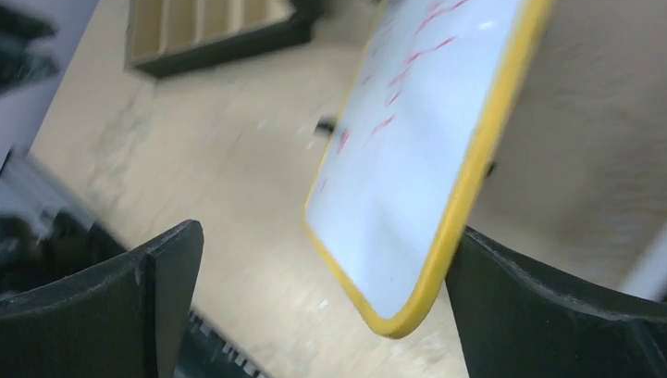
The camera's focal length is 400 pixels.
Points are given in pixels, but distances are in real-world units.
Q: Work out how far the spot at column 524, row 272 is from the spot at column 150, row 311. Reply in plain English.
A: In the real scene, the spot at column 524, row 272 and the spot at column 150, row 311 are separated by 9.3 cm, point to point.
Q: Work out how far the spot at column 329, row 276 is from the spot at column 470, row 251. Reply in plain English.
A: In the real scene, the spot at column 329, row 276 and the spot at column 470, row 251 are separated by 29.1 cm, point to point.
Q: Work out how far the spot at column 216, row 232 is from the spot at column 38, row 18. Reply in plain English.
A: In the real scene, the spot at column 216, row 232 and the spot at column 38, row 18 are separated by 26.1 cm, point to point.
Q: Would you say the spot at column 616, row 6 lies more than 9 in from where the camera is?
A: yes
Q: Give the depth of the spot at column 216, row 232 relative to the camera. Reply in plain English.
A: In camera coordinates, the spot at column 216, row 232 has a depth of 46.4 cm.
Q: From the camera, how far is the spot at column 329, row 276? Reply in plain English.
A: Measured from the camera, the spot at column 329, row 276 is 39.9 cm away.
